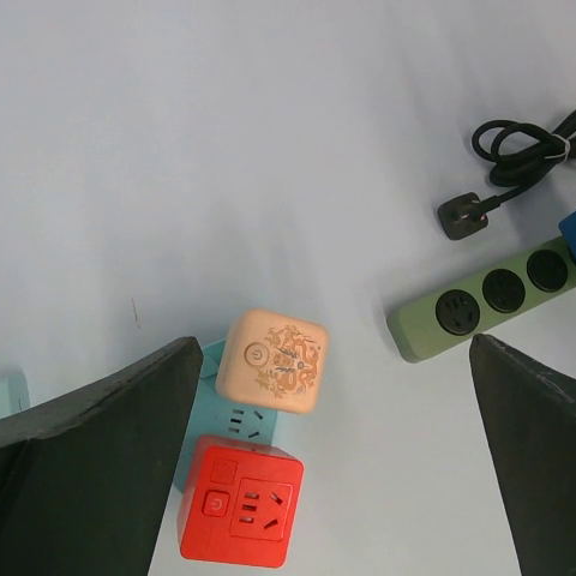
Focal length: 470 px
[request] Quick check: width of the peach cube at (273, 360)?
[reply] 0.061 metres
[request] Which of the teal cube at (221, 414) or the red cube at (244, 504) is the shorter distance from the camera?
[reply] the red cube
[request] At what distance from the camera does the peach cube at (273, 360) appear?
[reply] 0.279 metres
